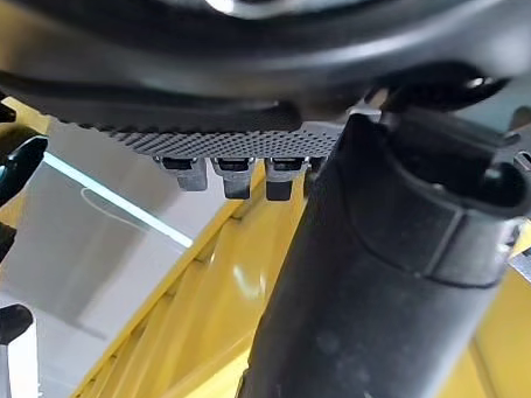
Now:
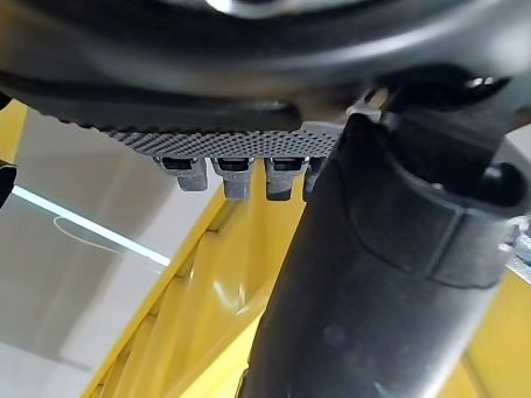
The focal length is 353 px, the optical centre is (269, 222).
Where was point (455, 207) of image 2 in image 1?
on the gripper
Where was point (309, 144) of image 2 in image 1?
on the gripper
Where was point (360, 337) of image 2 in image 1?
on the gripper
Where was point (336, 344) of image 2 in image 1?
on the gripper
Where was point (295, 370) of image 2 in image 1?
on the gripper
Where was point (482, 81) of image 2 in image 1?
on the gripper
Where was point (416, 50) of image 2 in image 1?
on the gripper
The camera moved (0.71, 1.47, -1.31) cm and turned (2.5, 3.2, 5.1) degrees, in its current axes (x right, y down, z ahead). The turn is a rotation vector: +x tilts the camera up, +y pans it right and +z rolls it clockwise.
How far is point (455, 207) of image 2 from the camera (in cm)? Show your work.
In image 1: it moves with the camera, so can't triangulate
Depth by eye ≈ 5.3 cm
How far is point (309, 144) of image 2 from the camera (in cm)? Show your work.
In image 1: it moves with the camera, so can't triangulate
Depth by eye ≈ 9.3 cm
